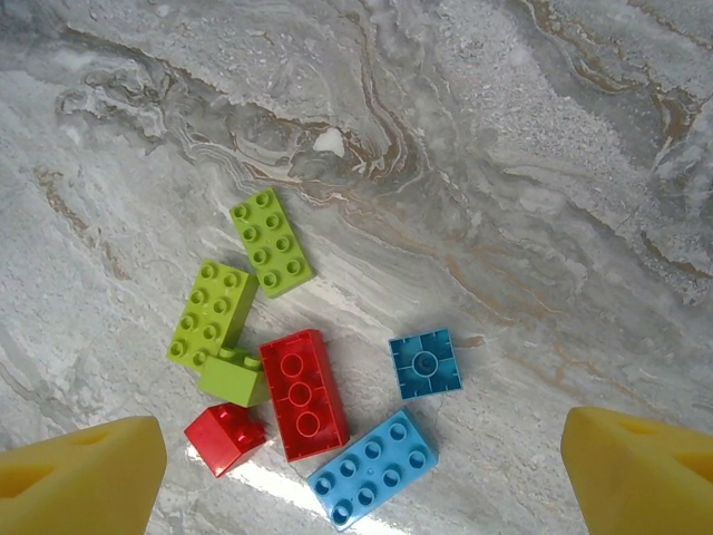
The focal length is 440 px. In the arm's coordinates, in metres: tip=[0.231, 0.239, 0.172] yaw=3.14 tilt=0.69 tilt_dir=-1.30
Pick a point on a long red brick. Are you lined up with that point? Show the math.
Long red brick: pixel (303, 392)
Where the gripper would land if it went straight down: (419, 393)
Gap right in the picture ≈ -0.064 m
Gap up in the picture ≈ 0.001 m
Picture right, in the arm's axes = (cos(yaw), sin(yaw)) = (cos(3.14), sin(3.14)) = (-1.000, 0.002)
Picture up, in the arm's axes = (-sin(yaw), cos(yaw)) = (-0.002, -1.000)
Move = gap right × picture right + gap up × picture up = -0.064 × (-1.000, 0.002) + 0.001 × (-0.002, -1.000) = (0.064, -0.001) m
Goal = tip + move = (0.231, 0.239) + (0.064, -0.001) = (0.295, 0.238) m
Length of the move = √(0.064² + (-0.001)²) = 0.064 m
Lined up (within 0.02 m)? 0.064 ≥ 0.02, so no
